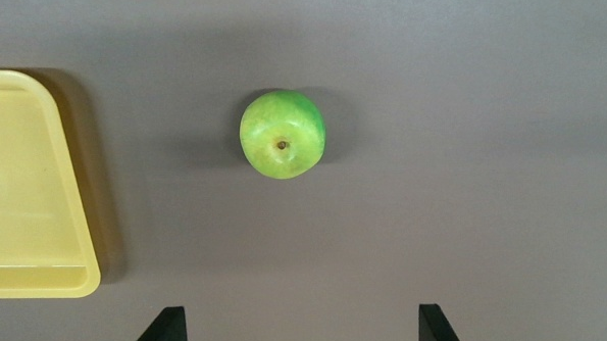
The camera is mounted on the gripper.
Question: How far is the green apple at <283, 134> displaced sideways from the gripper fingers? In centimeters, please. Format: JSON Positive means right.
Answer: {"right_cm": -2.7}

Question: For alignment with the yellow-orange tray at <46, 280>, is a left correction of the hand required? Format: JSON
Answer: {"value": true}

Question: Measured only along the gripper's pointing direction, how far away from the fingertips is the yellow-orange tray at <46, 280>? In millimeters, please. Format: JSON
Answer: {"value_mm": 294}

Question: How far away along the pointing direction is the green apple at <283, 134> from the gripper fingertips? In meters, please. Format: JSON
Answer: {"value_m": 0.192}

